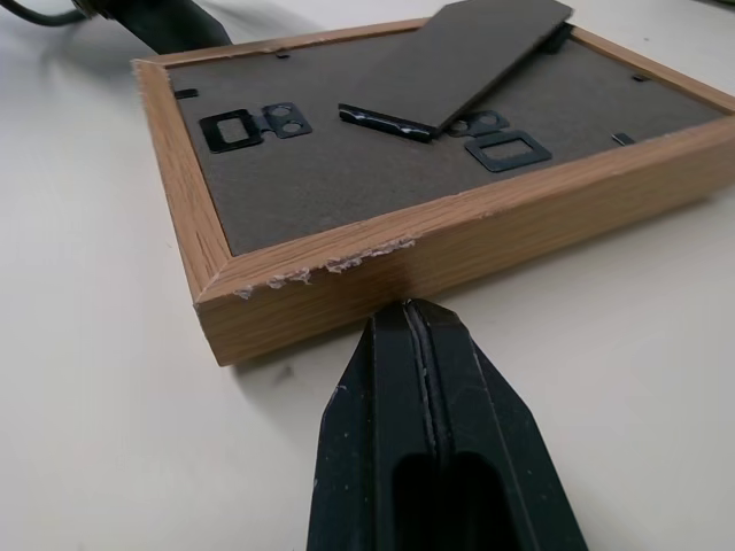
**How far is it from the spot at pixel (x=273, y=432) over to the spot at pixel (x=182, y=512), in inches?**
It comes to 0.9 inches.

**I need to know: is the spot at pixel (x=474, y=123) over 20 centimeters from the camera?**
No.

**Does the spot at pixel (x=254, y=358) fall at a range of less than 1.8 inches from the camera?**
No.

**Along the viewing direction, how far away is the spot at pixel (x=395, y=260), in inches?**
It's about 3.7 inches away.

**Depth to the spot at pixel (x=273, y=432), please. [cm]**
It's 9.4 centimeters away.

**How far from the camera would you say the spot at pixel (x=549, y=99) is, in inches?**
Looks like 5.9 inches.

